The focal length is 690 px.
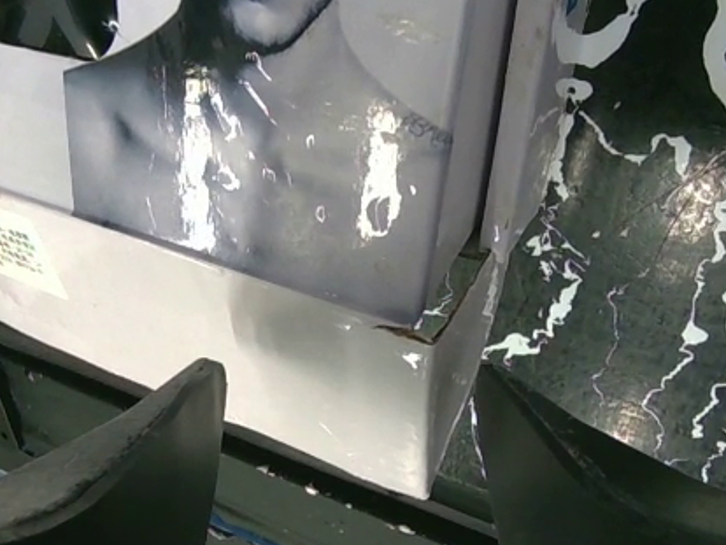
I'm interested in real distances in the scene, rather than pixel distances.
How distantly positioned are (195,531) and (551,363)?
0.152m

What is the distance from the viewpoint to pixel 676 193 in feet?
0.628

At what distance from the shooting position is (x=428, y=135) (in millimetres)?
116

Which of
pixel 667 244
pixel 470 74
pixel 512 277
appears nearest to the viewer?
pixel 470 74

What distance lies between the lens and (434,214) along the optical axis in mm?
121

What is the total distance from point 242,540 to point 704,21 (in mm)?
340

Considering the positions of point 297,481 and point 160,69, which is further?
point 297,481

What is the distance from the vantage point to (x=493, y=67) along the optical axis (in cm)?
12.7

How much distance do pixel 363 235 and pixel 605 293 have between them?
0.117 meters

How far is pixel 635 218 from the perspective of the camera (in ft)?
0.655

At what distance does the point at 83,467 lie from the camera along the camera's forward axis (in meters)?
0.086

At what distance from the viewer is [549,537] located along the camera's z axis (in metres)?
0.092

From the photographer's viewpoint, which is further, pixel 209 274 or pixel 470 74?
pixel 209 274

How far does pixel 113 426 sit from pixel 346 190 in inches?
2.23

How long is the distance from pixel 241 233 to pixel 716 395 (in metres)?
0.162

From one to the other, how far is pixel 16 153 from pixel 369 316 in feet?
0.312

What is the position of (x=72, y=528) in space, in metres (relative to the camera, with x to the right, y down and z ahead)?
(-0.030, 0.026, 0.069)

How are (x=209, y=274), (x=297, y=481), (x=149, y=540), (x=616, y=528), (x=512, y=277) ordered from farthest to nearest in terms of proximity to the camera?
1. (x=297, y=481)
2. (x=512, y=277)
3. (x=209, y=274)
4. (x=149, y=540)
5. (x=616, y=528)

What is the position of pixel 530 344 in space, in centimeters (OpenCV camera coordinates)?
(5.8, 2.5, 23.8)

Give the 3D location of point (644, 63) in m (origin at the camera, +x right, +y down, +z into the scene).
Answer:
(0.073, -0.054, 0.179)

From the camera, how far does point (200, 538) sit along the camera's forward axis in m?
0.124

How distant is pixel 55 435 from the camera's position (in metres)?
0.429

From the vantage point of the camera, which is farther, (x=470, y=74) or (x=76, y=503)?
(x=470, y=74)
